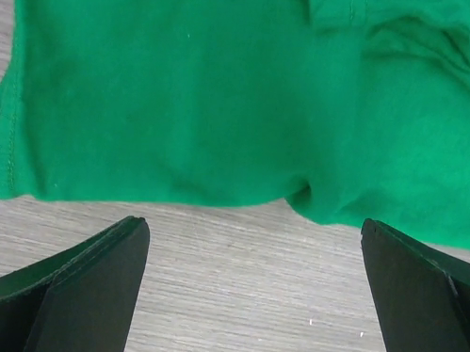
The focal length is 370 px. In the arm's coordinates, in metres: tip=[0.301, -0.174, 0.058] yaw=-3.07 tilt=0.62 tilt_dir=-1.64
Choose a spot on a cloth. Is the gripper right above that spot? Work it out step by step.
Cloth: pixel (386, 88)
Going straight down, the gripper lands at: (247, 200)
Error right in the image ≈ 0.068 m
Error up in the image ≈ 0.055 m
Image right, in the arm's axes = (cos(yaw), sin(yaw)) = (cos(-3.07), sin(-3.07)) = (-0.997, -0.072)
Image up, in the arm's axes = (-sin(yaw), cos(yaw)) = (0.072, -0.997)
Move = error right × image right + error up × image up = 0.068 × (-0.997, -0.072) + 0.055 × (0.072, -0.997) = (-0.064, -0.060) m
Target = tip + move = (0.301, -0.174) + (-0.064, -0.060) = (0.237, -0.234) m
Length of the move = √((-0.064)² + (-0.060)²) = 0.088 m
Lined up (within 0.02 m)? 0.088 ≥ 0.02, so no
